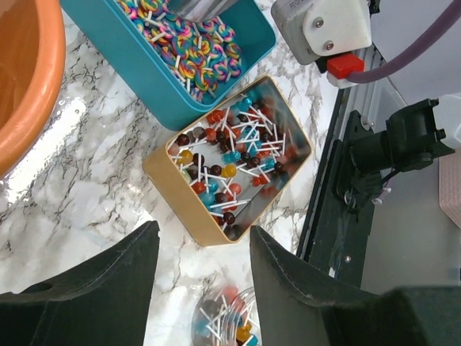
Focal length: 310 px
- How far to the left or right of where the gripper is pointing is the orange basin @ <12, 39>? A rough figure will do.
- It comes to 8cm left.
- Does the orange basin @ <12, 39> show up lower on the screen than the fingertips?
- No.
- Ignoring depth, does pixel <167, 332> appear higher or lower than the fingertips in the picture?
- Pixel <167, 332> is lower in the picture.
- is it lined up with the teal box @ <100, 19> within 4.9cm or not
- No
